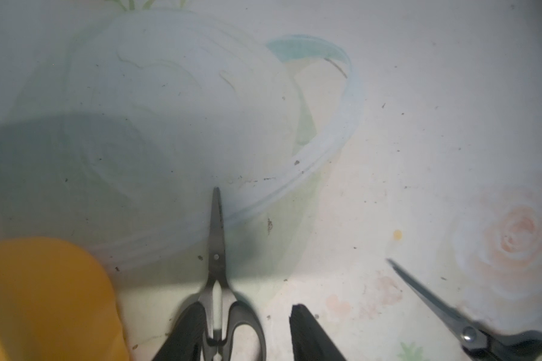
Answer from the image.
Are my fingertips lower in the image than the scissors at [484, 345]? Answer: No.
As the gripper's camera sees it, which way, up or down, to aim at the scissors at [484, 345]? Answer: Down.
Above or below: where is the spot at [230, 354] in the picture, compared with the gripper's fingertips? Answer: Below.
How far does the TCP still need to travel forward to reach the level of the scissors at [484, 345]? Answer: 1.5 centimetres.
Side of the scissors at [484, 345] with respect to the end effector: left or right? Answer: Right.
